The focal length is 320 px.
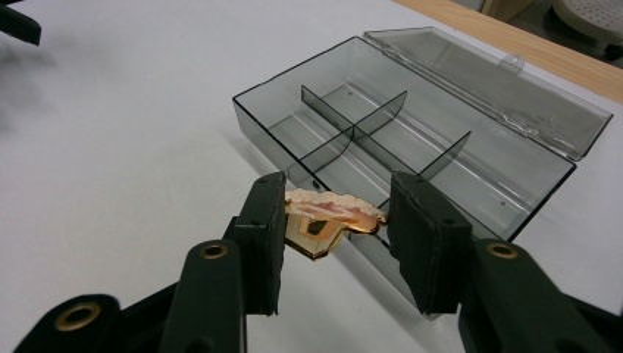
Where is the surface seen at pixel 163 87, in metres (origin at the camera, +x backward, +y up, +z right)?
(-0.300, 0.084, -0.139)

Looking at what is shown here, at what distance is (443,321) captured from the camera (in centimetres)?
17.8

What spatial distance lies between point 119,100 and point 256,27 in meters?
0.167

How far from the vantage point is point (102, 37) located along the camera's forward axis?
0.354 meters

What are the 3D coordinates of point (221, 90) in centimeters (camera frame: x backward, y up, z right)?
(-29.7, 8.0, -8.3)

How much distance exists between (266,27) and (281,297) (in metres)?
0.299

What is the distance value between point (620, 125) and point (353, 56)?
0.756 ft

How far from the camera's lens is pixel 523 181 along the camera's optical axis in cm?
22.0

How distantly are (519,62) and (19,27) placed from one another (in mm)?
475

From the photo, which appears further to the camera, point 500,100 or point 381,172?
point 500,100

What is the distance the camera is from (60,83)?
1.005 feet

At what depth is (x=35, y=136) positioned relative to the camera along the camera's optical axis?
0.265 m

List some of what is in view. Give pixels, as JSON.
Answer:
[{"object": "clear grey compartment box", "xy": [412, 140]}]

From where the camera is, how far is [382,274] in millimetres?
193

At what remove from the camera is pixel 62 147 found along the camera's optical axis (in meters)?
0.257

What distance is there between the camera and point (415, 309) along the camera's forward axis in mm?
182

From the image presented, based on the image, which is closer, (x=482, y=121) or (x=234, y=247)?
(x=234, y=247)

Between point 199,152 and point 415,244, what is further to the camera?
point 199,152
